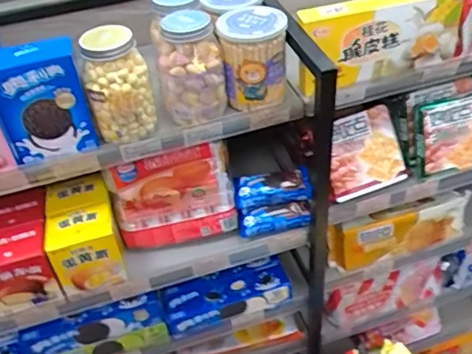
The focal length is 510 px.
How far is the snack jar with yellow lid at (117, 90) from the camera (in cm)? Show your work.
Edge pixels: (104, 25), (130, 142)
Physical span ≈ 14.6 cm
Span in pixels = √((130 - 104)² + (142 - 25)²) = 120 px
Distance from the camera = focal length · physical span / span in pixels = 510 · 14.6 / 120 = 62.0 cm
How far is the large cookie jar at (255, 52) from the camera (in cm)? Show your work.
Edge pixels: (251, 6), (251, 110)
Physical span ≈ 13.7 cm
Span in pixels = 110 - 6 = 104 px
Distance from the camera = focal length · physical span / span in pixels = 510 · 13.7 / 104 = 67.2 cm
